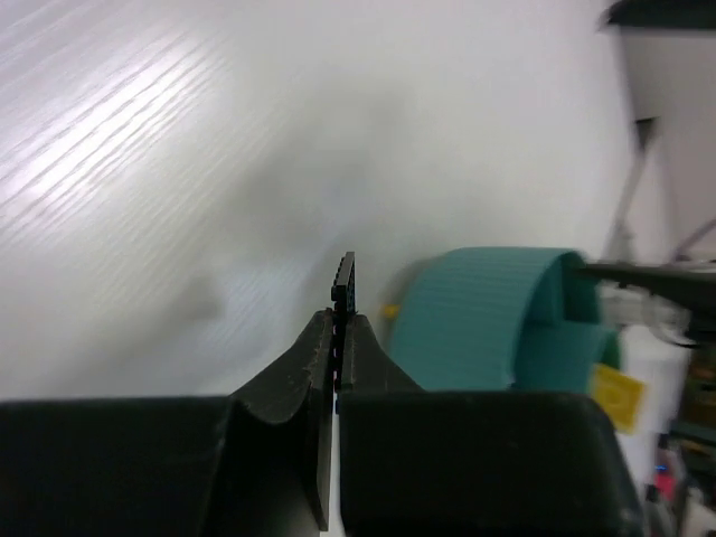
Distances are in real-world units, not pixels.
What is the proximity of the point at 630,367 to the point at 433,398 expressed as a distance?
782 mm

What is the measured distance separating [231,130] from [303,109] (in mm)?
46

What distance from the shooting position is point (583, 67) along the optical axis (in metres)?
0.505

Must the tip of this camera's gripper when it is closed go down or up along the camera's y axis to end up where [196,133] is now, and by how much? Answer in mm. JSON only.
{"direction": "up", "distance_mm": 78}

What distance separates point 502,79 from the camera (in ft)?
1.233

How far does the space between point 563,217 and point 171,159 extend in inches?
16.92

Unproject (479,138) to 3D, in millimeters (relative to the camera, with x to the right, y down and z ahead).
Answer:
(95, -106, 354)

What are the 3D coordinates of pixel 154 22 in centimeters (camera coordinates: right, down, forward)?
(-8.4, -10.0, 17.6)

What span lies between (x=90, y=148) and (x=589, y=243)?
21.66 inches

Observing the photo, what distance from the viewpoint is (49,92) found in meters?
0.153

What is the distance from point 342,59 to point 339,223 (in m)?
0.093

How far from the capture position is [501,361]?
0.691ft

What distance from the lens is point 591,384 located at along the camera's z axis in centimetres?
22.2

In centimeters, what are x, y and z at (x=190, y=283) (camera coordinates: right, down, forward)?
(-7.6, 0.6, 19.4)

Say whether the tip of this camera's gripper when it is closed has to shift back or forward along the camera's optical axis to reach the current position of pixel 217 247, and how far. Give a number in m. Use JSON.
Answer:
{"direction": "forward", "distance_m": 0.052}

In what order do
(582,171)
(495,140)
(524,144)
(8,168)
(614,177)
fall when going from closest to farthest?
(8,168) → (495,140) → (524,144) → (582,171) → (614,177)

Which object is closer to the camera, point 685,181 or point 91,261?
point 91,261

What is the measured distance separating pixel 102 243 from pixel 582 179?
0.517m

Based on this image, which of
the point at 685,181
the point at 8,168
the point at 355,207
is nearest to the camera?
the point at 8,168

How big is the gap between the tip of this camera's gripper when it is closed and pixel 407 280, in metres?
0.156

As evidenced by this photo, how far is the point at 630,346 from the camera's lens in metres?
0.674

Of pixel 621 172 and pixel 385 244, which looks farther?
pixel 621 172

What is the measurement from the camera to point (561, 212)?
1.578ft

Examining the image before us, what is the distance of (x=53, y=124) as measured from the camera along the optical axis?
0.155 meters

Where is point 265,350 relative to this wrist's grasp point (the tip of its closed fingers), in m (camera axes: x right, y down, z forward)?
(-0.042, 0.023, 0.074)

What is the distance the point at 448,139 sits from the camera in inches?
12.74

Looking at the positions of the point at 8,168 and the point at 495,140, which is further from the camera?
the point at 495,140
